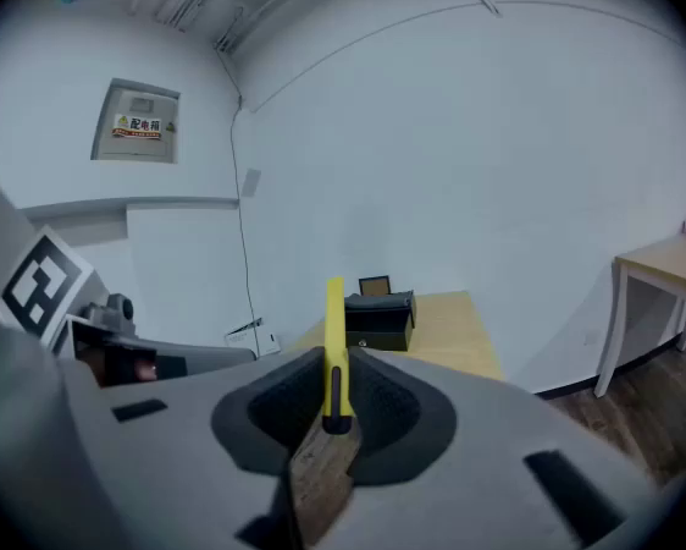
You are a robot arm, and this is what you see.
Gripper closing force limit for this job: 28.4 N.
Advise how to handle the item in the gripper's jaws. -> Grip it firmly and move it slowly
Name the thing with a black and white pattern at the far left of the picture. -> A square fiducial marker
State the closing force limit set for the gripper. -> The gripper's closing force limit is 28.4 N.
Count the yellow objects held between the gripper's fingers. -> One
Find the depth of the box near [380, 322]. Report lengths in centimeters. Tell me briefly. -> Its depth is about 60.0 centimeters.
